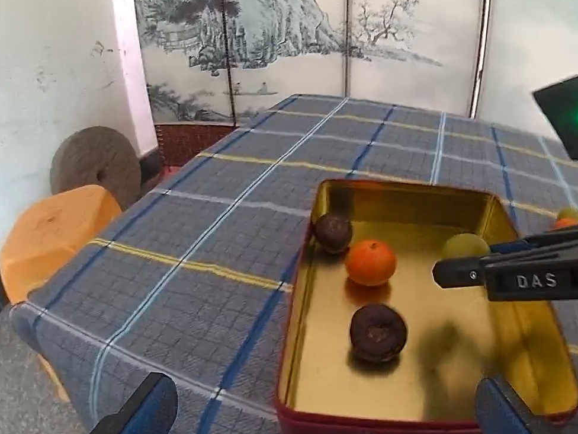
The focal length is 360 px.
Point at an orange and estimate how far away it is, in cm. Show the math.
Pixel: (370, 261)
Endpoints: (344, 263), (396, 263)
Size in pixels = 396 − 344 = 52 px
Real size ≈ 4.2 cm
Depth = focal length × real size ÷ size in pixels = 360 × 4.2 ÷ 52 = 29.1 cm
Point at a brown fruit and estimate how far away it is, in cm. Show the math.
Pixel: (376, 328)
Endpoints: (378, 303), (378, 362)
Size in pixels = 362 − 303 = 59 px
Real size ≈ 4.0 cm
Depth = focal length × real size ÷ size in pixels = 360 × 4.0 ÷ 59 = 24.4 cm
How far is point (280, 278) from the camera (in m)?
0.310
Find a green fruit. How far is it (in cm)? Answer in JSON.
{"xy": [465, 245], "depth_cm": 25.2}
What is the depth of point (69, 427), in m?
0.782
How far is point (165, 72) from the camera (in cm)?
136.6
